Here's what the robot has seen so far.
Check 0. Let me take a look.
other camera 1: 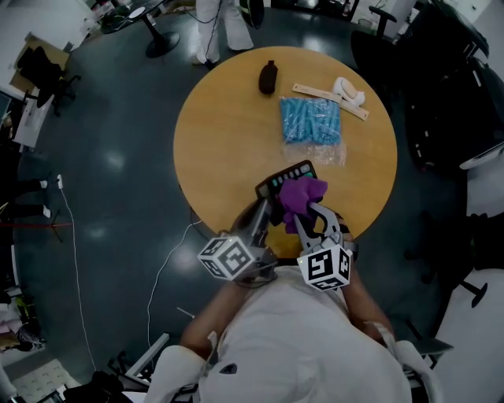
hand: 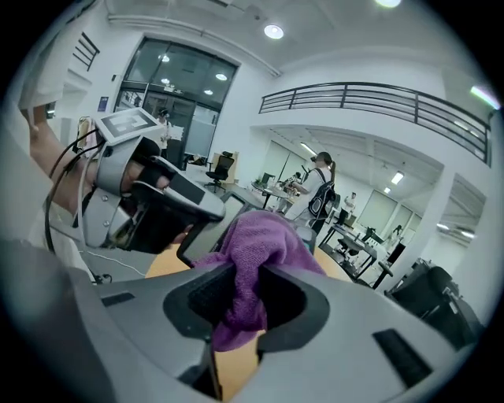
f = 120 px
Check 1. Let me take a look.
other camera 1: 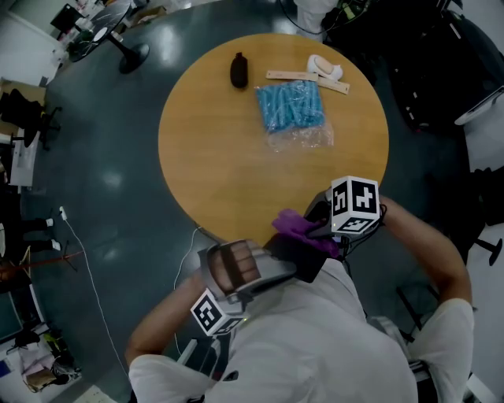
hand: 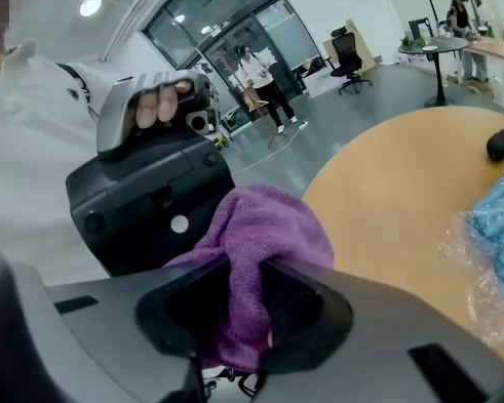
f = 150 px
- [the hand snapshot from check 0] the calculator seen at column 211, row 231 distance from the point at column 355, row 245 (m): 2.46
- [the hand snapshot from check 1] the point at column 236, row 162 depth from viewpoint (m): 2.91
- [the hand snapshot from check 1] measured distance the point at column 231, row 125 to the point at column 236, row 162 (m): 2.30
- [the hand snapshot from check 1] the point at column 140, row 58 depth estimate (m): 2.62
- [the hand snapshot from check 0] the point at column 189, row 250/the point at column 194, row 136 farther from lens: point at column 194, row 136
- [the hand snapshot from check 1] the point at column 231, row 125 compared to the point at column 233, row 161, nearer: point at column 233, row 161
